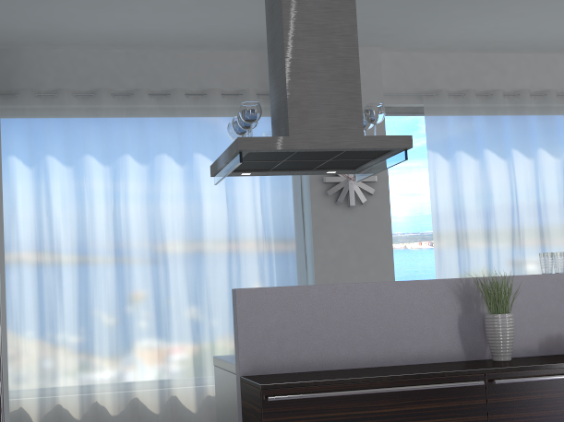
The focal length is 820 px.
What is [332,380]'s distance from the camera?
148 inches

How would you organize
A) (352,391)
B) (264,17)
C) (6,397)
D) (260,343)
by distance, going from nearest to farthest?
(352,391)
(260,343)
(6,397)
(264,17)

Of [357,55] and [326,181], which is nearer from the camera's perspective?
[357,55]

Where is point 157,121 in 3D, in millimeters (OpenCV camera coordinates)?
(-1097, -791, 7190)

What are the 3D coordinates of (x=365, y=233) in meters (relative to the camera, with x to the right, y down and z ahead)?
(0.75, 0.21, 7.43)

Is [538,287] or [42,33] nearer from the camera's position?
[538,287]

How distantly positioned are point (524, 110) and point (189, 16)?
3.45m

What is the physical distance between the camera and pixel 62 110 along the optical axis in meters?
6.93

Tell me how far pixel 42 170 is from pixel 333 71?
3331 mm

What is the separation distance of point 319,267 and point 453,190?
1.51 metres

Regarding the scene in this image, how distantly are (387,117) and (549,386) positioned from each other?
4282 millimetres

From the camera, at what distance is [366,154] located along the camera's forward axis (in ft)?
15.6

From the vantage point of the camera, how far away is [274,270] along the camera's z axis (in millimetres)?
7308

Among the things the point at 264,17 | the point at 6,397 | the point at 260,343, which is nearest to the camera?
the point at 260,343

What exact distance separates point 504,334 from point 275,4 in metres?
2.18

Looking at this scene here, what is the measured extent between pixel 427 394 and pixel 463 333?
690mm

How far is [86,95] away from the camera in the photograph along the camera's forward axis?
7028mm

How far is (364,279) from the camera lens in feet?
24.2

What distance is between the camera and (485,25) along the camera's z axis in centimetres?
724

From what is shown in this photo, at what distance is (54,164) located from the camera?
6.91 metres

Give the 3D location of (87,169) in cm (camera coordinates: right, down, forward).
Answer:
(-168, -36, 698)

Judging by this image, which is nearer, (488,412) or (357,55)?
(488,412)

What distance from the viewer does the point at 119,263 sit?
6922 mm
